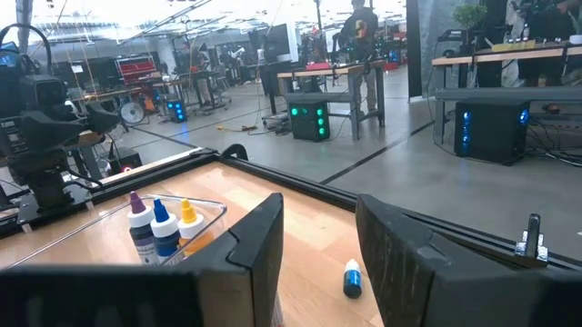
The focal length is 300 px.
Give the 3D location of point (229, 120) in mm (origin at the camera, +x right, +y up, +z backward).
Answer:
(-1069, 735, -5201)

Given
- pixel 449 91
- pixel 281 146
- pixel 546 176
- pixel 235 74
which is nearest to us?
pixel 546 176

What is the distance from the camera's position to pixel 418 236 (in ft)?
0.234

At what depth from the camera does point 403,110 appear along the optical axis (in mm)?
4273

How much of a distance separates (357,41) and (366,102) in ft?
2.351

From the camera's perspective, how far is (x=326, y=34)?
156.63 inches

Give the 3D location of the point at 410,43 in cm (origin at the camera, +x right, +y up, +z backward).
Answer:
(184.8, 181.7, -445.3)

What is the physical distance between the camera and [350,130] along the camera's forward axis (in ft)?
12.209

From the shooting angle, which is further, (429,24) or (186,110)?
(186,110)

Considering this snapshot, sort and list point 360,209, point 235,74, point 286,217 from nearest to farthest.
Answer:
point 360,209 < point 286,217 < point 235,74

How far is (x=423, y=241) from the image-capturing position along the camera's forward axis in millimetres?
69

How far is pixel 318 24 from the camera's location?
3.890 meters

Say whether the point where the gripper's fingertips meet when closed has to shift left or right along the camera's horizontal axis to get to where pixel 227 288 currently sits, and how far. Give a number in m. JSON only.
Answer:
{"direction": "left", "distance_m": 0.021}

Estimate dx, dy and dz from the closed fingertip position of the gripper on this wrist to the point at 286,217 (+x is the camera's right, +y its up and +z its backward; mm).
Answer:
(-15, -71, -363)

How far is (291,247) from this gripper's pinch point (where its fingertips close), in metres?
0.303

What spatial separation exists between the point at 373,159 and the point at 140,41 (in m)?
4.296

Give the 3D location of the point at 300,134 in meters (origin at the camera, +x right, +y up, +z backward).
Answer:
(0.136, 0.343, -3.750)

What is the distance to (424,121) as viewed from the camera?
3.707 m

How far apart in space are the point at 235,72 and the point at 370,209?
18.063 feet

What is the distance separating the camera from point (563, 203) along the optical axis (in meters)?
1.753

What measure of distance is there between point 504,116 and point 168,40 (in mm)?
4918

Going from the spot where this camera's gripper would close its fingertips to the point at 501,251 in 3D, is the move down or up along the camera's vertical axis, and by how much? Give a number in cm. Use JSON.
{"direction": "down", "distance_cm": 7.9}

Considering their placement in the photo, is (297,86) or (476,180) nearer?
(476,180)

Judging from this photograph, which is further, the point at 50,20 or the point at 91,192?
the point at 50,20

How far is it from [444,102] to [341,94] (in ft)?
3.548

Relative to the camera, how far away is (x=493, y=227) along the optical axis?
5.419 ft

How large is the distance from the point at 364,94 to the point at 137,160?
263.4cm
